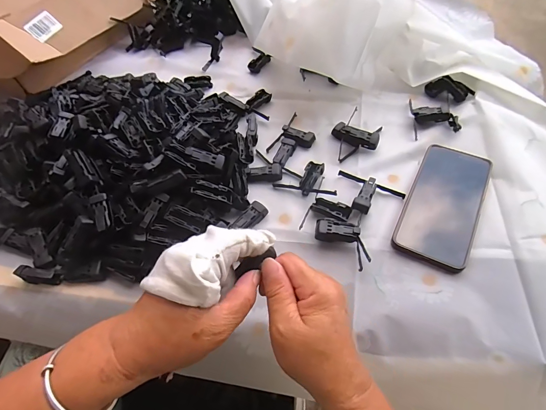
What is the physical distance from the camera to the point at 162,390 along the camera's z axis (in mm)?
443

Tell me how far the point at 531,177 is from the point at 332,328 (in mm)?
346

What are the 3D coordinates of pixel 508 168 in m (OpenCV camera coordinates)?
(0.295, -0.046, 0.410)

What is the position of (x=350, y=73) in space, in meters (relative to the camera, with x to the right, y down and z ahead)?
(0.109, -0.185, 0.462)

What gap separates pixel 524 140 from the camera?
0.44 meters

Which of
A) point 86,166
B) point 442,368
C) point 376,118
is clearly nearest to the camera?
point 442,368

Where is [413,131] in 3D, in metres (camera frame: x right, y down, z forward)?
(0.196, -0.102, 0.457)

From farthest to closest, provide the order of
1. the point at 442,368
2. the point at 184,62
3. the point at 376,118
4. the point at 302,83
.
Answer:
1. the point at 184,62
2. the point at 302,83
3. the point at 376,118
4. the point at 442,368

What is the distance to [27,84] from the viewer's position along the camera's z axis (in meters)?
0.54

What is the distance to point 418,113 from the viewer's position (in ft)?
1.51

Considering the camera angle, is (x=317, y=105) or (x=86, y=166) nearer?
(x=86, y=166)

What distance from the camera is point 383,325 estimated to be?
1.060ft

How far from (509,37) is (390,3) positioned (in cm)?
135.7

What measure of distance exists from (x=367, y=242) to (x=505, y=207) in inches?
6.54

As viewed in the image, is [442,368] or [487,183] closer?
[442,368]

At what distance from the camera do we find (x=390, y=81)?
0.51m

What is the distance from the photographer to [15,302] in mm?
372

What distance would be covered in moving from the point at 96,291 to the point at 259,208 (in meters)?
0.21

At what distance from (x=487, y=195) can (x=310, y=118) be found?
0.25m

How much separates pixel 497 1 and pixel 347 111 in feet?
5.37

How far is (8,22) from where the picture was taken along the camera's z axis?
19.28 inches

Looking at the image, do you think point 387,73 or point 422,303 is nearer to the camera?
point 422,303

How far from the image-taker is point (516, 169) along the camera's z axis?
0.41 meters
